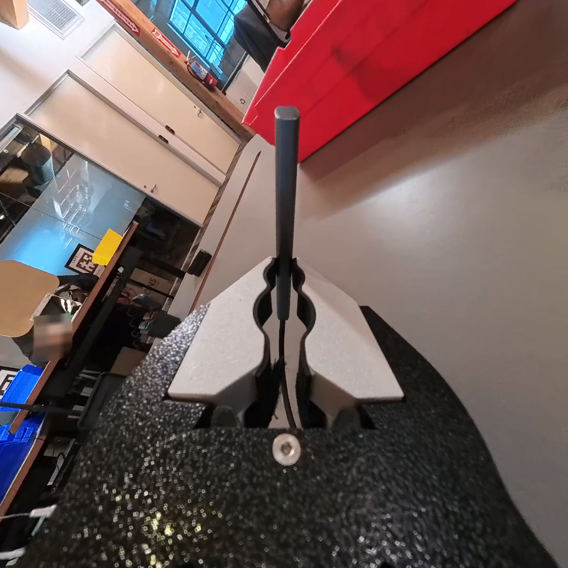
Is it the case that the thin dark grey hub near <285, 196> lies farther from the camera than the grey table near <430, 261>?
No.
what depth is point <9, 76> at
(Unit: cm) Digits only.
281.1
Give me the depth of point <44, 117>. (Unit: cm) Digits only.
300.6
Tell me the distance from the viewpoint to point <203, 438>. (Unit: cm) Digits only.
5.1
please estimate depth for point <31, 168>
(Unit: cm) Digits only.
290.1
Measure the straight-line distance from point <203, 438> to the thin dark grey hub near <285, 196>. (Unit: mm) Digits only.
94
